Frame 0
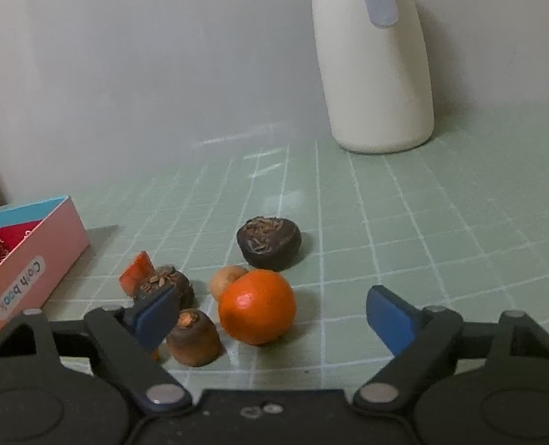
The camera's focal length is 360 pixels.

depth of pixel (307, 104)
50.6 centimeters
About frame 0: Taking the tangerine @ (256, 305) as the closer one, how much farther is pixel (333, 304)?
3.5 centimeters
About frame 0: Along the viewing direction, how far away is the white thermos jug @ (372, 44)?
32.9 centimeters
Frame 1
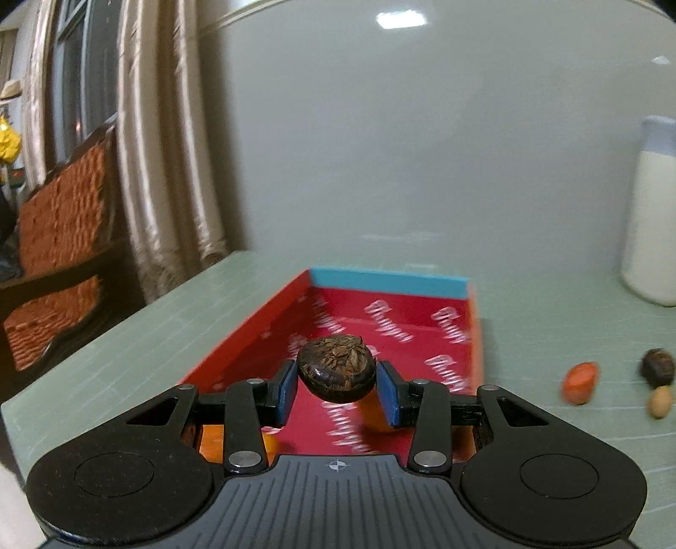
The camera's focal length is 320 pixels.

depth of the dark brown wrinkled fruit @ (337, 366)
13.2 centimeters
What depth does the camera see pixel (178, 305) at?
41.5 centimeters
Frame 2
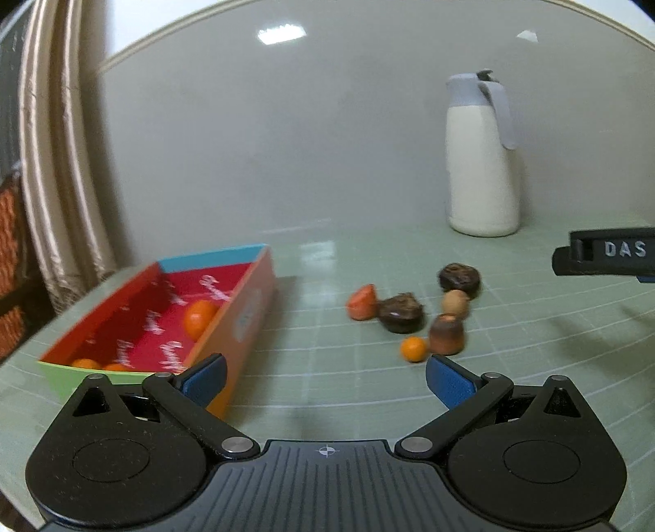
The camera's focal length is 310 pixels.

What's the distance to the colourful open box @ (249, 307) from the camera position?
27.3 centimeters
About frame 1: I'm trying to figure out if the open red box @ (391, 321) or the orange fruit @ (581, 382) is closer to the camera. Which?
the orange fruit
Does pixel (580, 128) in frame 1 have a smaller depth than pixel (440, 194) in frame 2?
yes
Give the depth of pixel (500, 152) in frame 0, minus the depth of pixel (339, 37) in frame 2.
-11.6 centimeters
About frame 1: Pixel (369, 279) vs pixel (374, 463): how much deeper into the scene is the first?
25.7 centimeters
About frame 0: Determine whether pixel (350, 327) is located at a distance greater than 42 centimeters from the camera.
no
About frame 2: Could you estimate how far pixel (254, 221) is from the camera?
61.6 centimeters
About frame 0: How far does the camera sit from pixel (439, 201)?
28.6 centimeters
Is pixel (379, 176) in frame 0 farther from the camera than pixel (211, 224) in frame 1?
no
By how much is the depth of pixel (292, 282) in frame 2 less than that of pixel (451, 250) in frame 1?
12.1 centimeters
